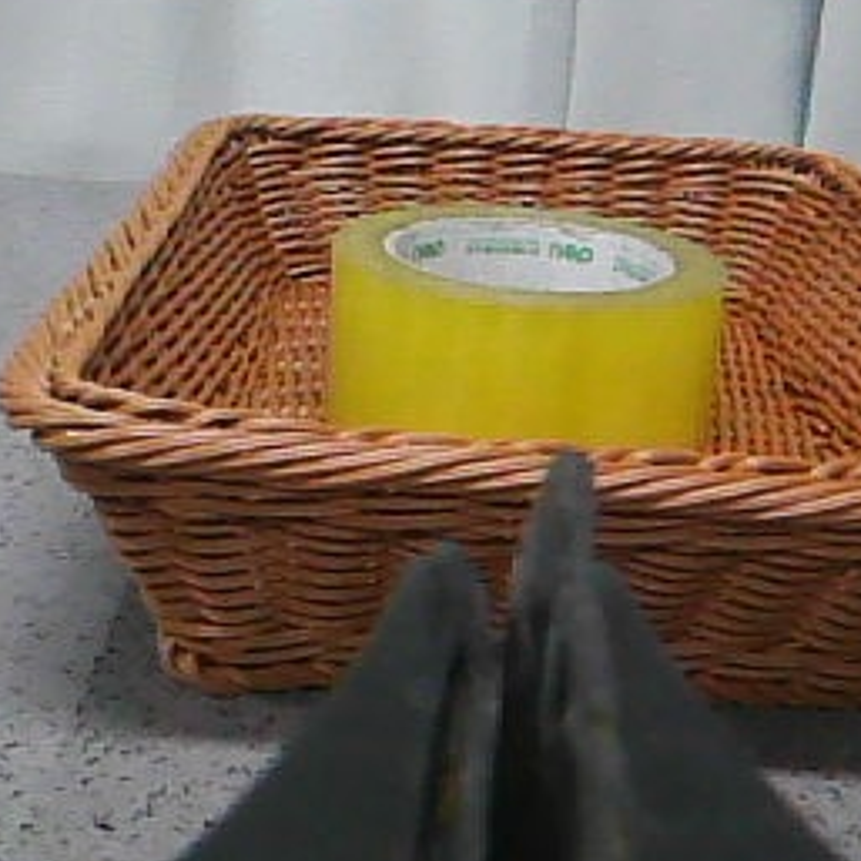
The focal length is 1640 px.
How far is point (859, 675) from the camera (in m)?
0.347
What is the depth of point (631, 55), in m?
0.779
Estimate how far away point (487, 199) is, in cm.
61.9
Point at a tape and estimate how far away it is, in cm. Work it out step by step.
Pixel: (480, 319)
Endpoints: (331, 310), (719, 338)
Apparent size = √((719 − 331)² + (338 − 310)²) = 389 px
Real size ≈ 10.4 cm
Depth = focal length × real size ÷ apparent size = 1640 × 10.4 ÷ 389 = 43.8 cm
